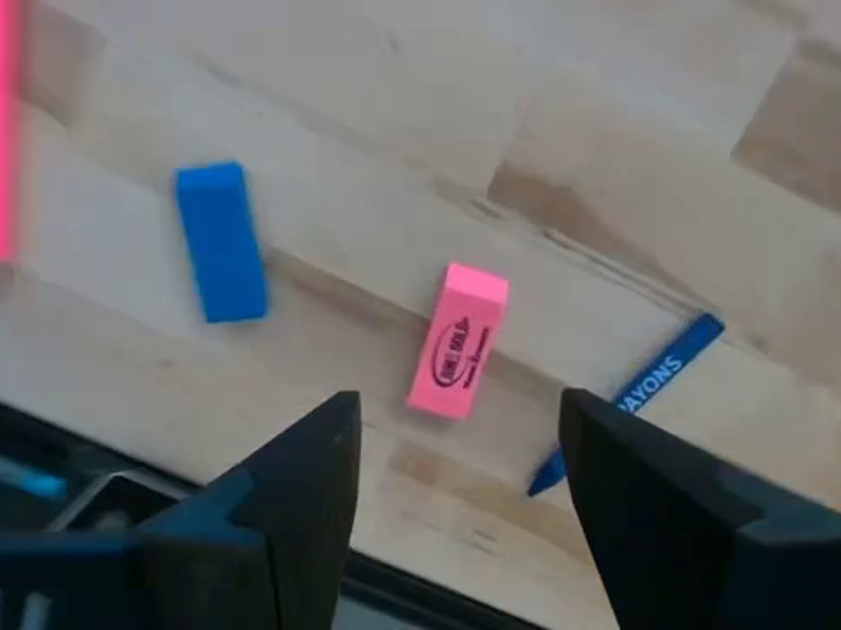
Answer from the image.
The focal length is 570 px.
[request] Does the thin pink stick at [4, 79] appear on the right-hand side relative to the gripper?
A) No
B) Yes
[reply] A
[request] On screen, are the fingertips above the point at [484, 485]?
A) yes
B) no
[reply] A
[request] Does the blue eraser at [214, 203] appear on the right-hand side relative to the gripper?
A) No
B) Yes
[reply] A
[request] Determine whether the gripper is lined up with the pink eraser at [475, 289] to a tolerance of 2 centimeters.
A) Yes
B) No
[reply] A
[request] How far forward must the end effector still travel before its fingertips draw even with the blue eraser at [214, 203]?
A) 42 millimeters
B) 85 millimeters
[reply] B
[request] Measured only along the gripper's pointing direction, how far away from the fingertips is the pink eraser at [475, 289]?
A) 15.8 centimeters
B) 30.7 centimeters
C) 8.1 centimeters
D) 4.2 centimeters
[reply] C
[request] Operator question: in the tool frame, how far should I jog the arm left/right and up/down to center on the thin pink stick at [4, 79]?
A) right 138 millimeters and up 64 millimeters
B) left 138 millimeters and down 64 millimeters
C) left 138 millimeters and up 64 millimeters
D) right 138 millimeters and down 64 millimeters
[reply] C
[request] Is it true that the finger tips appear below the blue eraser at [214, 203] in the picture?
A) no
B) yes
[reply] B
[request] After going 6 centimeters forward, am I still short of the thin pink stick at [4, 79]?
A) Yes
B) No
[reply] A
